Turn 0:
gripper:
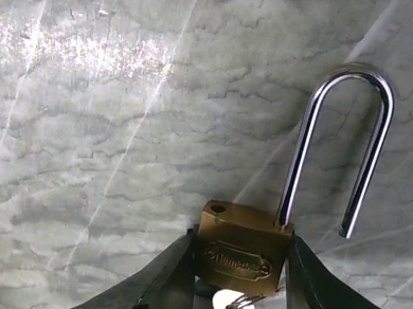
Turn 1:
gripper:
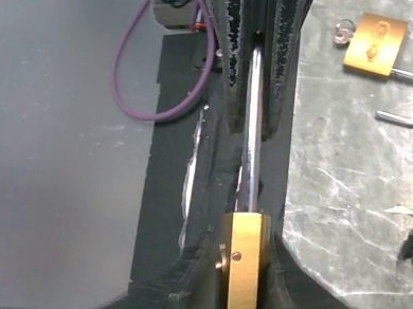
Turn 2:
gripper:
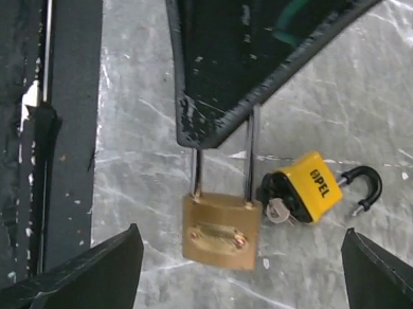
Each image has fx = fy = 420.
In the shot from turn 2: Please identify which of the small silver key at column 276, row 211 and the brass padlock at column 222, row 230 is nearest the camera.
The brass padlock
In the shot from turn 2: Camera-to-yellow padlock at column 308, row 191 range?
30.4 centimeters
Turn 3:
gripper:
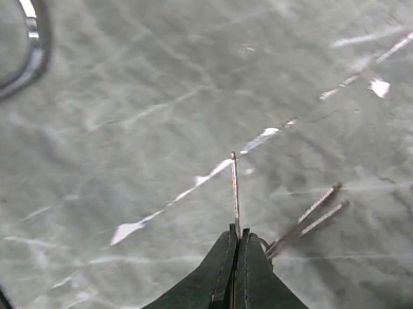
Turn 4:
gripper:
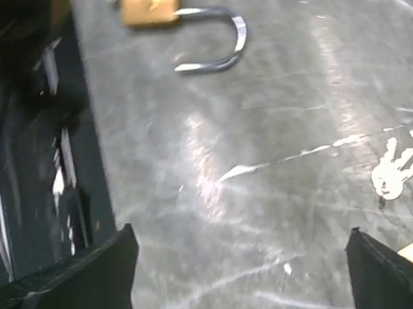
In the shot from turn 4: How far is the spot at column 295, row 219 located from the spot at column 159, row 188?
11.8 centimeters
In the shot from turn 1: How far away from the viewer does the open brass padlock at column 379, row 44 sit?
43.3 centimeters
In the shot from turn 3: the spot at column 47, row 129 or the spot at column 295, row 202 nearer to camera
The spot at column 295, row 202
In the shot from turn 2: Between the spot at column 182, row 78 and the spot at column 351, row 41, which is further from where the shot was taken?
The spot at column 351, row 41
